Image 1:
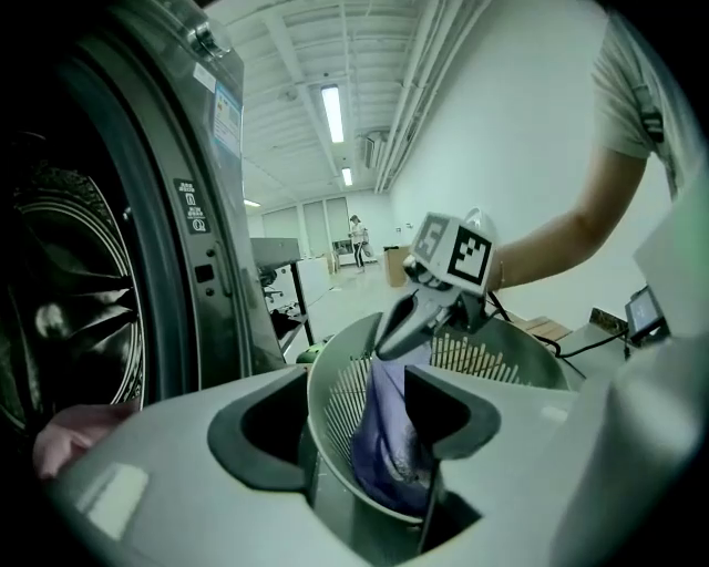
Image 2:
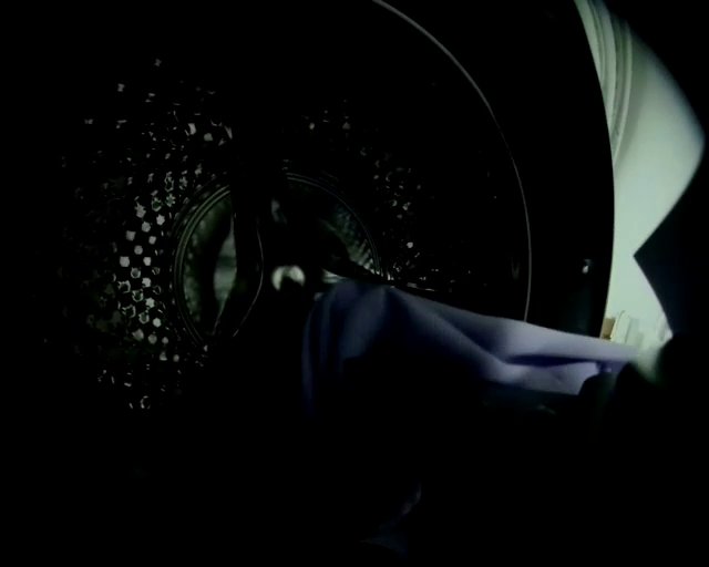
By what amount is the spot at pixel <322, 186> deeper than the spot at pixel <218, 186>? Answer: The spot at pixel <322, 186> sits deeper in the scene than the spot at pixel <218, 186>, by 12.6 centimetres.
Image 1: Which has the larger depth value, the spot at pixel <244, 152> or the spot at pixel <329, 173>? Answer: Between the spot at pixel <329, 173> and the spot at pixel <244, 152>, the one that lies farther from the camera is the spot at pixel <329, 173>.
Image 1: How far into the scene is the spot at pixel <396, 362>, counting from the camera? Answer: The spot at pixel <396, 362> appears at a camera distance of 19.1 centimetres.
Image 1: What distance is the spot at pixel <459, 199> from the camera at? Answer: The spot at pixel <459, 199> sits 159.5 centimetres from the camera.
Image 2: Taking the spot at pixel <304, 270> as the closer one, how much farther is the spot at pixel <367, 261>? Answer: Relative to the spot at pixel <304, 270>, the spot at pixel <367, 261> is further back by 8.6 centimetres.
